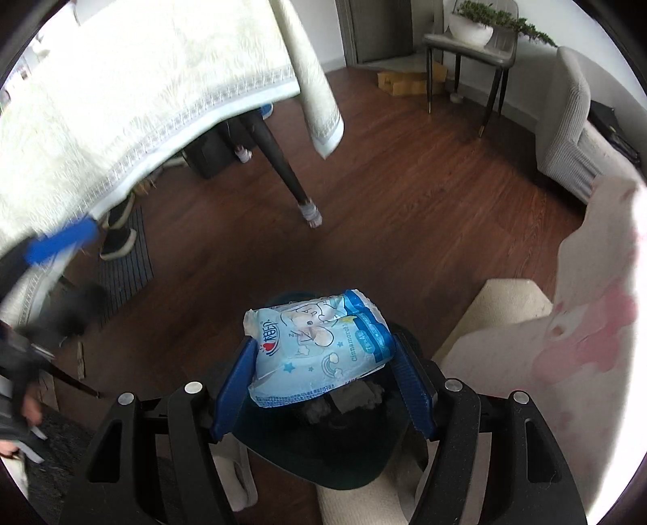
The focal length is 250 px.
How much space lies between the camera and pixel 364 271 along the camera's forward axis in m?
0.647

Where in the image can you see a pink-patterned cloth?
(586,323)

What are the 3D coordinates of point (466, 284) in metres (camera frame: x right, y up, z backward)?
(0.380, -0.031, -0.578)

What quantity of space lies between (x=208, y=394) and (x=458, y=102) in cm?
165.4

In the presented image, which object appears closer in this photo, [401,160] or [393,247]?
[393,247]

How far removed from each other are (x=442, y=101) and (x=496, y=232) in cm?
97.5

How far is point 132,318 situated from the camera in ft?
2.322

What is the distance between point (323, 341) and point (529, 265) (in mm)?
768

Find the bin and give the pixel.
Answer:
(315, 452)

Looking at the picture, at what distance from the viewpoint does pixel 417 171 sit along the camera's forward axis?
79.5cm

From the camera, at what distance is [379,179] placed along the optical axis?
2.620ft

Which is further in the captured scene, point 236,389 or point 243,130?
point 243,130

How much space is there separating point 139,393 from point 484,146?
5.399ft

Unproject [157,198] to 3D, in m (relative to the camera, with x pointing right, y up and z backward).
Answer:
(-0.848, 0.381, -1.026)

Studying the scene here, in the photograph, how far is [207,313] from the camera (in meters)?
0.667

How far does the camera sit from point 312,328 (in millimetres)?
117

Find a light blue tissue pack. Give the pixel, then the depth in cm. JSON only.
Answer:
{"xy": [315, 331], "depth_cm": 11.5}

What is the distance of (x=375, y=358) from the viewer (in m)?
0.106

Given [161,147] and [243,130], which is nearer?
[161,147]

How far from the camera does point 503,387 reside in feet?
0.307
